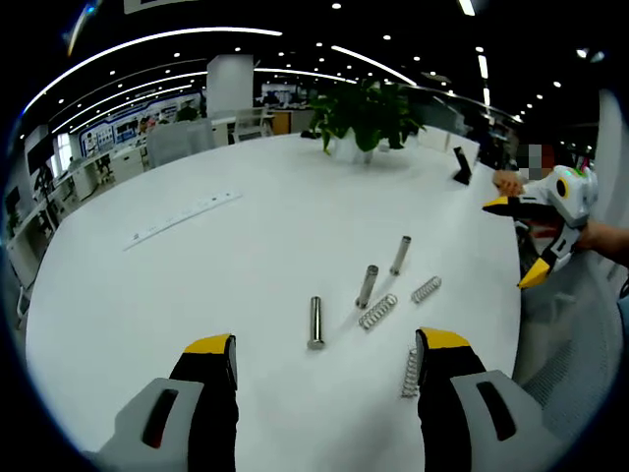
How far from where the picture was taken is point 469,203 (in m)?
0.513

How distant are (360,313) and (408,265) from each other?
11.8 cm

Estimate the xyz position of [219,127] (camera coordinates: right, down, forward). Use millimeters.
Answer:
(-1317, -1421, 2148)

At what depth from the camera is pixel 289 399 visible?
142 millimetres

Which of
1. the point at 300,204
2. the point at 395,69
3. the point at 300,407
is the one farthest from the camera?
the point at 395,69

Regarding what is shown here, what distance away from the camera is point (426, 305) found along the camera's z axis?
0.762 feet

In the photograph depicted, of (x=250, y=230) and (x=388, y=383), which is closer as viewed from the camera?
(x=388, y=383)

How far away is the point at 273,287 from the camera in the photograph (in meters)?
0.246

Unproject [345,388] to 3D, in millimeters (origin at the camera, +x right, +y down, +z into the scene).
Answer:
(21, 137, 153)

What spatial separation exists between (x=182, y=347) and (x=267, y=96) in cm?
653.5

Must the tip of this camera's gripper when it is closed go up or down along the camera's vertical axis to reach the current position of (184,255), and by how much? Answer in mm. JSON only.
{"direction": "up", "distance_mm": 33}

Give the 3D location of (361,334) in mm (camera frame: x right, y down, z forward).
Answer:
(41, 102, 201)

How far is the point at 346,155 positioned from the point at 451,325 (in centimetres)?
61.3

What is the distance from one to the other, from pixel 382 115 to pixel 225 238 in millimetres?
532

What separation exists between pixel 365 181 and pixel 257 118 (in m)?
2.941

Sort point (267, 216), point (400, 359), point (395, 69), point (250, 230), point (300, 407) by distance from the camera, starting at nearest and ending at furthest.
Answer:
point (300, 407)
point (400, 359)
point (250, 230)
point (267, 216)
point (395, 69)

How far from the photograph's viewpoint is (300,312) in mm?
221

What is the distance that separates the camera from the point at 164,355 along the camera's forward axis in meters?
0.149

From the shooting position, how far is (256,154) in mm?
722

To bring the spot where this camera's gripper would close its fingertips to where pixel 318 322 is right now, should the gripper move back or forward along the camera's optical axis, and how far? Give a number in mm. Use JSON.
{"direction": "forward", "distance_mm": 86}

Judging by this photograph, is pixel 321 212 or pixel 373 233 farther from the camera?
pixel 321 212

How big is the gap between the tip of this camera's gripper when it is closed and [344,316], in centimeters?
11.0

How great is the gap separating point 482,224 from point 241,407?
58.5cm

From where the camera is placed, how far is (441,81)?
389.9 cm

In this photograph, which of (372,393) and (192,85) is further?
(192,85)

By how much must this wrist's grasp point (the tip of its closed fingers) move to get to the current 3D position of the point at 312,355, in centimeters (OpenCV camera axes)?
(-1.4, 5.5, 6.5)

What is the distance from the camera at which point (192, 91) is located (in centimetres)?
392.8
